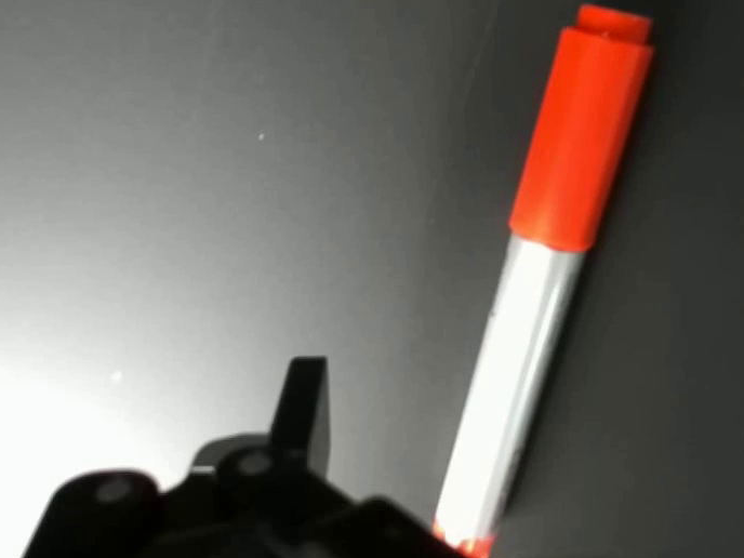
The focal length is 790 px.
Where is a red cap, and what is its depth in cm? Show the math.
Location: (602, 47)
Opposite edges: (549, 247), (615, 11)
Size in the image = sqrt((615 - 549)^2 + (247 - 11)^2) = 245 px
Actual size ≈ 4.9 cm
Distance from the camera = focal length * actual size / size in the image = 790 * 4.9 / 245 = 15.8 cm
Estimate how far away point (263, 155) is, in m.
0.184
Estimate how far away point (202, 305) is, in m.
0.200
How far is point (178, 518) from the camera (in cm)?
11.1
